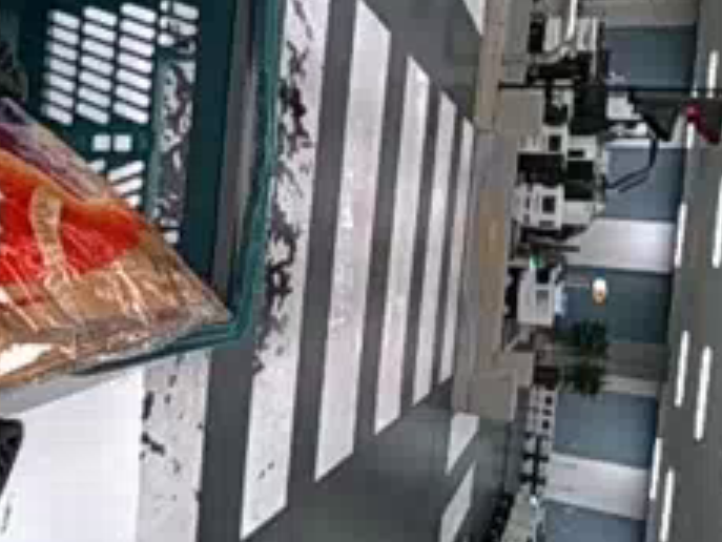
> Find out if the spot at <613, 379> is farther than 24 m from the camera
No.
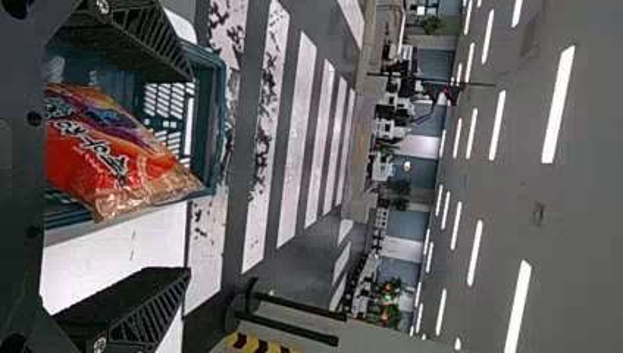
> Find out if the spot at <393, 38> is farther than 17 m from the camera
No.
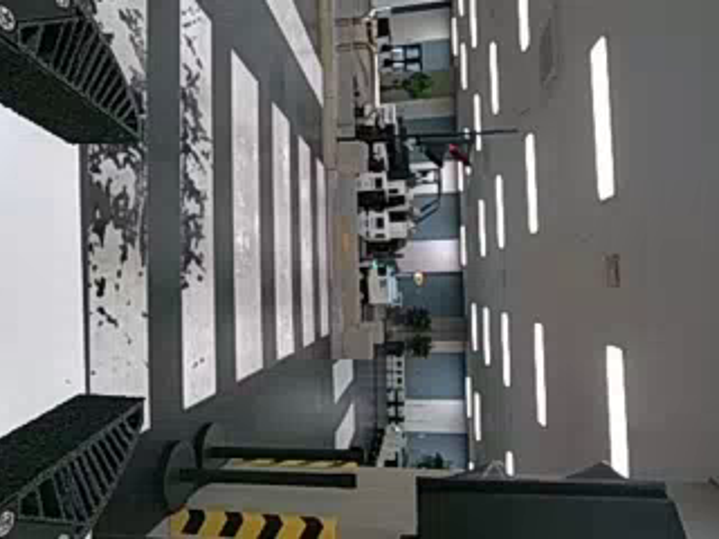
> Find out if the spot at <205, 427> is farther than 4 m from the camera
No.
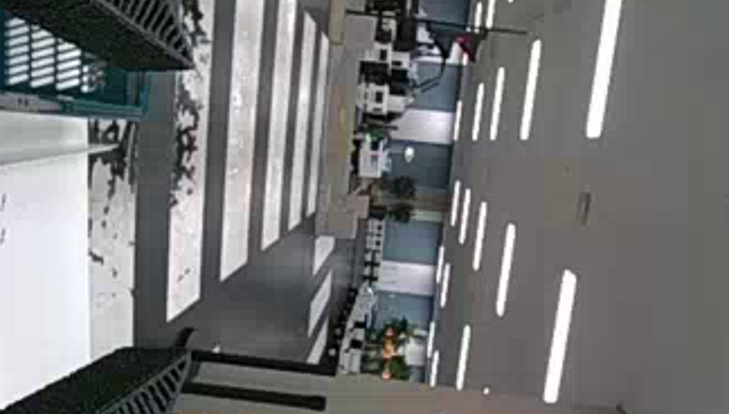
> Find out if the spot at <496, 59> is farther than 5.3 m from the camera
Yes.
